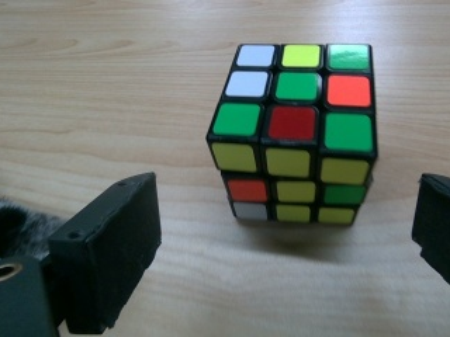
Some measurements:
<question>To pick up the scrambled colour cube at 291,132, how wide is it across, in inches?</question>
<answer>roughly 2.3 in</answer>
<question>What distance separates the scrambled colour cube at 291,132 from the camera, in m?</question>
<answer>roughly 0.105 m</answer>
